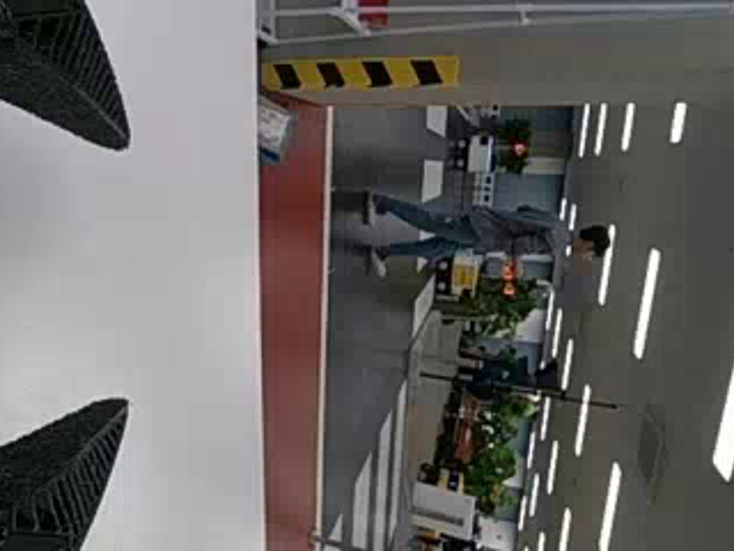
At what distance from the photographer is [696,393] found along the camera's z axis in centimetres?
444.2

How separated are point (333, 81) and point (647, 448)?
203.39 inches

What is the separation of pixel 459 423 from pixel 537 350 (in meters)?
2.376

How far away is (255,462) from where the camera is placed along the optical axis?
0.471 meters

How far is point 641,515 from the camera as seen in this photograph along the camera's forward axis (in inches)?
211.08

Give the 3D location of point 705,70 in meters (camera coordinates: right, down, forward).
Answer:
(1.073, -0.656, 1.662)

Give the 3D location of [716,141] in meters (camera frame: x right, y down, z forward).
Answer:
(3.066, -1.185, 4.603)

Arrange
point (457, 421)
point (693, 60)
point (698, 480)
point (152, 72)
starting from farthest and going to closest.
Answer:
point (457, 421)
point (698, 480)
point (693, 60)
point (152, 72)

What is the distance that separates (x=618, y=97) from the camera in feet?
7.090

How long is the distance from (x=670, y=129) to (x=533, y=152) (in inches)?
219.17

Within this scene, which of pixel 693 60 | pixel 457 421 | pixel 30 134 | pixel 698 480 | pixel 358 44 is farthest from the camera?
pixel 457 421

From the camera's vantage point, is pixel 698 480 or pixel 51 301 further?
pixel 698 480

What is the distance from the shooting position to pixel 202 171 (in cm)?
34.0

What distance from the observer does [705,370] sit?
429.0 cm

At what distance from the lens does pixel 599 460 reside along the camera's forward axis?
7355mm

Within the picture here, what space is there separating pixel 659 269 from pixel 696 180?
114.1cm

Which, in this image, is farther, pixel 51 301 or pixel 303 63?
pixel 303 63

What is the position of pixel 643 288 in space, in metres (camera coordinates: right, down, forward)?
(3.352, 0.153, 6.327)

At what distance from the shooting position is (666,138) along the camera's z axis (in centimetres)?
602.7

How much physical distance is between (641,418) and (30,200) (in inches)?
262.13

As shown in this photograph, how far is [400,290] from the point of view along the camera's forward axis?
5539 millimetres

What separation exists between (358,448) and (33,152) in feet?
14.592
